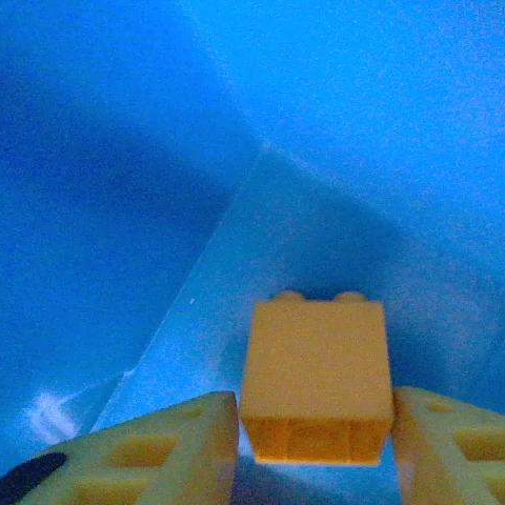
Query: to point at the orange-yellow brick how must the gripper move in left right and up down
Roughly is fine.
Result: Right: 0 millimetres and up: 11 millimetres.
